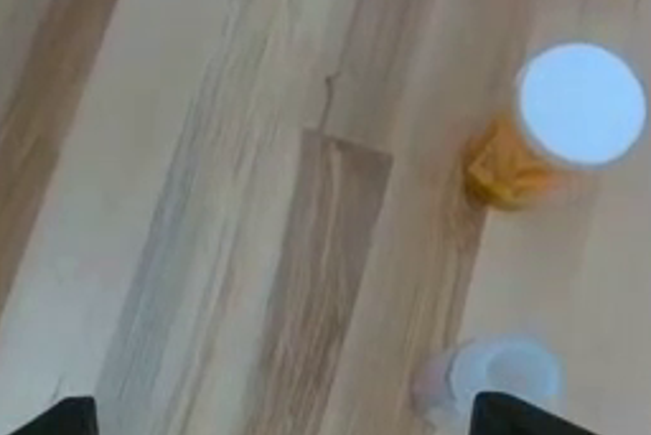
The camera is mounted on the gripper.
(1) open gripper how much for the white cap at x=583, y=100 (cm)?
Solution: To grasp the white cap at x=583, y=100, the gripper must open about 4.6 centimetres.
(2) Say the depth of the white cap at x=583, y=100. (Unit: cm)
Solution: The z-distance from the camera to the white cap at x=583, y=100 is 28.5 centimetres.
